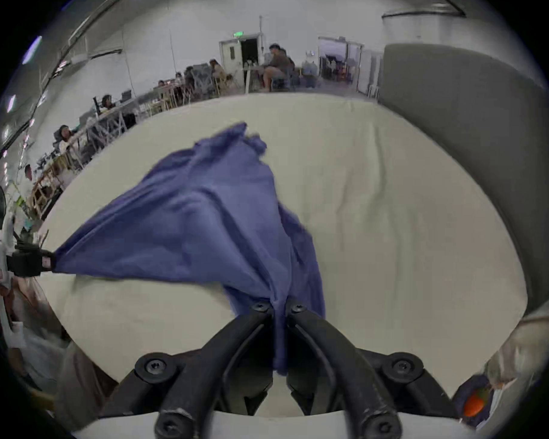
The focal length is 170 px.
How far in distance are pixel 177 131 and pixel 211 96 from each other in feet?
14.807

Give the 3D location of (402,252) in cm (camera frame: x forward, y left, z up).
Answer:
(16.9, -15.7, -4.0)

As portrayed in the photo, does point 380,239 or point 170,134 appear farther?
point 170,134

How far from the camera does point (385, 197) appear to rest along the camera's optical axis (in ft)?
0.748

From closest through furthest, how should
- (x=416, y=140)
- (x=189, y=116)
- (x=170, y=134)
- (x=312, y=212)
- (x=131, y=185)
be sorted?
1. (x=312, y=212)
2. (x=131, y=185)
3. (x=416, y=140)
4. (x=170, y=134)
5. (x=189, y=116)

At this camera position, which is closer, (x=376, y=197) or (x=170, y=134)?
(x=376, y=197)

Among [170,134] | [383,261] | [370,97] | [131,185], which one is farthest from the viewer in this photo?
[370,97]

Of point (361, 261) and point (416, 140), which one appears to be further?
point (416, 140)

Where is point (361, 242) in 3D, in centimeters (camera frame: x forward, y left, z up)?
(18.4, -10.3, -2.6)

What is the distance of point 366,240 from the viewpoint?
18.5cm

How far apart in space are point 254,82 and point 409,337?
5.275 meters

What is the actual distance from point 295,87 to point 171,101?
3556 millimetres

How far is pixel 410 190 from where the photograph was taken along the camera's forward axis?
23.7 cm

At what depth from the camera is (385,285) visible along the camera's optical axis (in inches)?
5.86

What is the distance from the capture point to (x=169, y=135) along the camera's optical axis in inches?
18.95

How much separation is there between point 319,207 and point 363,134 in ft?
1.059

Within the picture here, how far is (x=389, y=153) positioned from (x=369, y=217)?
0.235 metres

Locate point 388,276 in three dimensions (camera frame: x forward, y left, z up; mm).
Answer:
(153, -124, -63)

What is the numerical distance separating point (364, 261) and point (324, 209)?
84mm

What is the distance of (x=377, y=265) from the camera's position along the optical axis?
6.45 inches

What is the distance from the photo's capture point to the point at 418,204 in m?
0.217

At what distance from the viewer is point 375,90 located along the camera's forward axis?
396.1cm

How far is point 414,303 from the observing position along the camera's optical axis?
129mm
